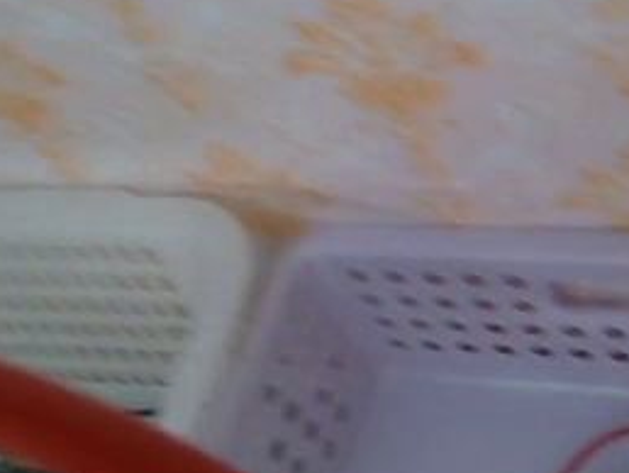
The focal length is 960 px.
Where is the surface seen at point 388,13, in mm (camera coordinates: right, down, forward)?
(20, -60, 255)

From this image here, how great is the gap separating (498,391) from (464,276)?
0.064 meters

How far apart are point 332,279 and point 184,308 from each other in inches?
2.51

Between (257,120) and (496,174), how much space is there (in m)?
0.078

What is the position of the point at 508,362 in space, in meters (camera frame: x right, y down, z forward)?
(0.073, 0.048, 0.355)

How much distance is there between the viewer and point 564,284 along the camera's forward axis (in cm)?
31.2

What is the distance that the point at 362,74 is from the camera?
10.95 inches

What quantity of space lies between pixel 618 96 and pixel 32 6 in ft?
0.574

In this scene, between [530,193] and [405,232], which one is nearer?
[530,193]

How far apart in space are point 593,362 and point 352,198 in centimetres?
10.5

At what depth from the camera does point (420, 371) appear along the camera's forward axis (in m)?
0.379

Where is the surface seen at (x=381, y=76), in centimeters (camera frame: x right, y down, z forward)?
(2.0, -4.6, 27.6)

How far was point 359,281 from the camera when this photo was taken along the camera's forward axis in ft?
1.135

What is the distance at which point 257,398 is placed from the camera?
318mm

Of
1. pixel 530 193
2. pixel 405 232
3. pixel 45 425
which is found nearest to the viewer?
pixel 45 425

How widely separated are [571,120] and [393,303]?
0.369 ft

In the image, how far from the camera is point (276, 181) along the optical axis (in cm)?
33.8

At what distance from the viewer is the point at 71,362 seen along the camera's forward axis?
17.25 inches

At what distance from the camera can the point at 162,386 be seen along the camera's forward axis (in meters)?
0.423

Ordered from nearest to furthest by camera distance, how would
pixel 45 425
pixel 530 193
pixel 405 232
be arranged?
pixel 45 425, pixel 530 193, pixel 405 232

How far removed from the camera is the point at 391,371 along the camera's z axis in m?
0.384

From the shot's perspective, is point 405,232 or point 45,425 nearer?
point 45,425
